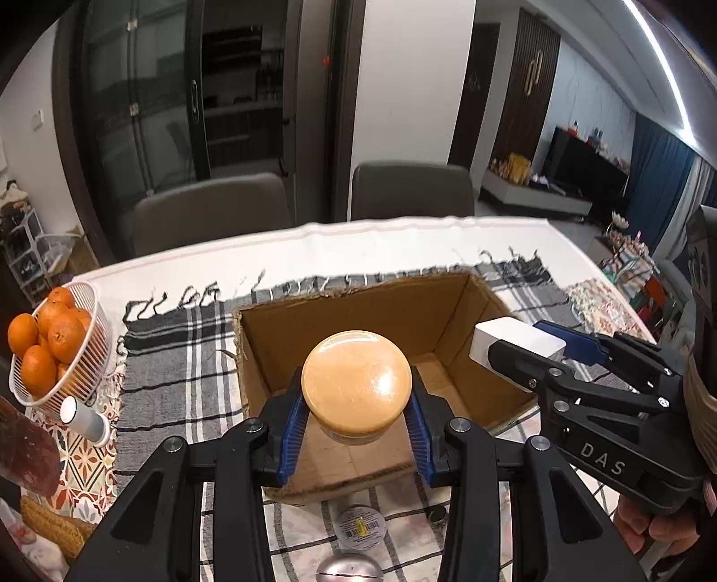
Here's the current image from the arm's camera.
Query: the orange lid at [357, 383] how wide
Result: It measures about 3.9cm.
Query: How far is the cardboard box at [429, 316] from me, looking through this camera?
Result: Its depth is about 29.2cm.
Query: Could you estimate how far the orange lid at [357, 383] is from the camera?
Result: The orange lid at [357, 383] sits about 9.4cm away.
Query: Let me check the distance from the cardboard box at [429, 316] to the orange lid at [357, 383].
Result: Roughly 21.4cm.
